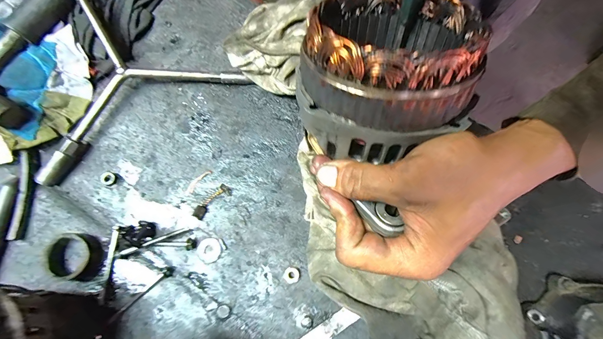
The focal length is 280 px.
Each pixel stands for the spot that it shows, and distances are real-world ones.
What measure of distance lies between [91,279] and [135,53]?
0.773ft

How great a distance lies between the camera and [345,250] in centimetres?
16.9

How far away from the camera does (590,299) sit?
0.198 meters

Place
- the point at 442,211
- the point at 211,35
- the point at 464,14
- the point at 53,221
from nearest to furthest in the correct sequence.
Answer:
the point at 442,211 → the point at 464,14 → the point at 53,221 → the point at 211,35

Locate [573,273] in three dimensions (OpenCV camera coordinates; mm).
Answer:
(237, 90, 242)

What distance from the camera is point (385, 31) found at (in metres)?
0.225

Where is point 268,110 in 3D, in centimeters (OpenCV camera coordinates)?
(-3.5, -6.2, 29.3)

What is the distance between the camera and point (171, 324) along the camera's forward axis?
0.231 meters

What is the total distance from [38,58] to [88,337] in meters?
0.269

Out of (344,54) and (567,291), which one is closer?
(344,54)

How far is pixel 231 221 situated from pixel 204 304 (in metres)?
0.072

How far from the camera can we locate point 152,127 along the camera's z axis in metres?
0.286

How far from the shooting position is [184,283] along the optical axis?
0.243 metres

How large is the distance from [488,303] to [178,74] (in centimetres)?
32.3

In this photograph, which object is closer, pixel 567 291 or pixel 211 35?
pixel 567 291

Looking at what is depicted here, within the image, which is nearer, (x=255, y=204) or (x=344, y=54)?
(x=344, y=54)

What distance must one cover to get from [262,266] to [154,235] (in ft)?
0.335

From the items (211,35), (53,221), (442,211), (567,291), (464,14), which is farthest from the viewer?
(211,35)

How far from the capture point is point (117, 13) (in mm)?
299

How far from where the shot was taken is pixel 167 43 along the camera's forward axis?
0.313 metres

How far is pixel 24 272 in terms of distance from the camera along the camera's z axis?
0.247m

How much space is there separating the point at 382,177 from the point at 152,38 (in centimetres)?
30.7

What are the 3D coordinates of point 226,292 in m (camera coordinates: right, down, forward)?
(-0.064, 0.105, 0.239)
